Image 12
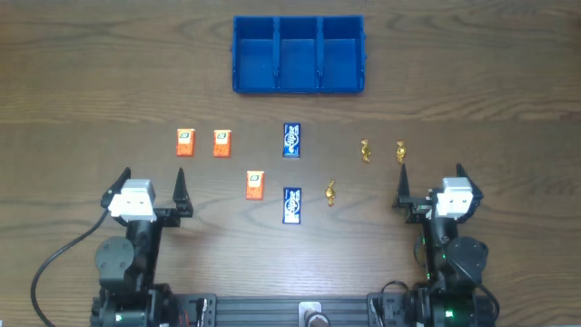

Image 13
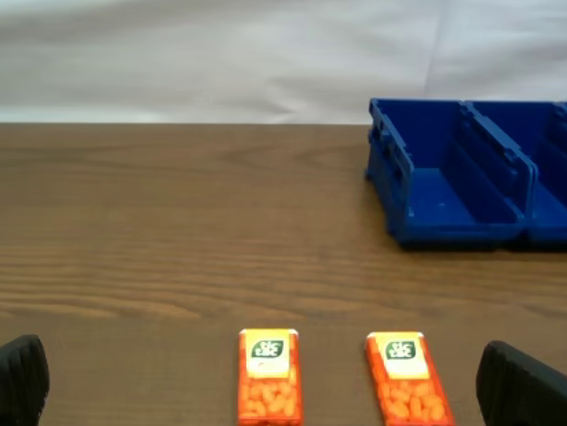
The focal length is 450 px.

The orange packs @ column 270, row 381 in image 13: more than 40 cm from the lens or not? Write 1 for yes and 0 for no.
0
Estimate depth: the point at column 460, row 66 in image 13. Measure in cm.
approx. 57.5 cm
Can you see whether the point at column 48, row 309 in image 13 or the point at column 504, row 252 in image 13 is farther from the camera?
the point at column 504, row 252 in image 13
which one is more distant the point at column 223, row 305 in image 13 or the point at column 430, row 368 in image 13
the point at column 223, row 305 in image 13
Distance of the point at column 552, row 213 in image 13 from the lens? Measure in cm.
approx. 44.7 cm
